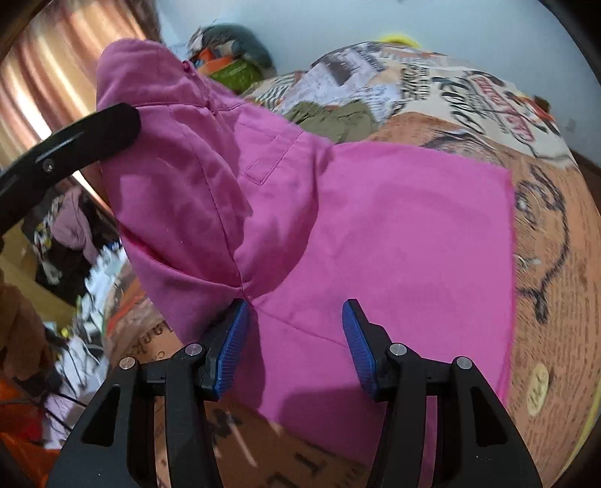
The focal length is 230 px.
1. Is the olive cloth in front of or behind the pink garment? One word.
Behind
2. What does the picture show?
Black grippers with blue pads are in front of a pink garment spread on a patterned brown surface, with more cloth piled behind it and clutter to the left.
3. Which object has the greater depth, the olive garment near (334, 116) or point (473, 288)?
The olive garment near (334, 116), I'd say.
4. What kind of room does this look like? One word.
Bedroom
